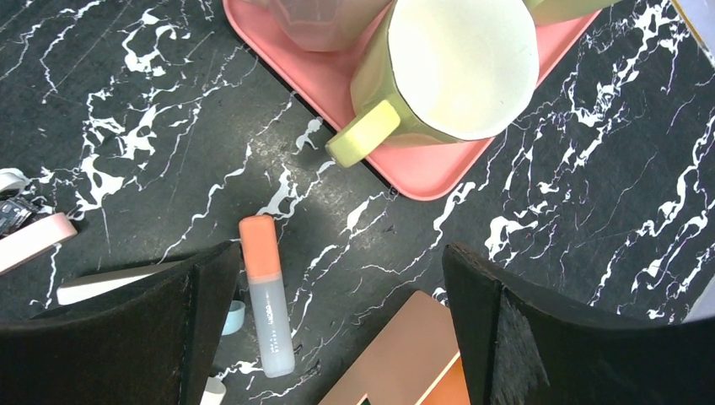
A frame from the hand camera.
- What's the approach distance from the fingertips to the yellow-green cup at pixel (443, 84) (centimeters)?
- About 7.5 centimeters, forward only.
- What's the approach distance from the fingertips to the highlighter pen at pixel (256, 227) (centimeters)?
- About 6.8 centimeters, forward only.
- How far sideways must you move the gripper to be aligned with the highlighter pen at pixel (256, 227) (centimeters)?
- 6.1 centimeters left, roughly.
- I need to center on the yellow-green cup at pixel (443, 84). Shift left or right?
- Easy: right.
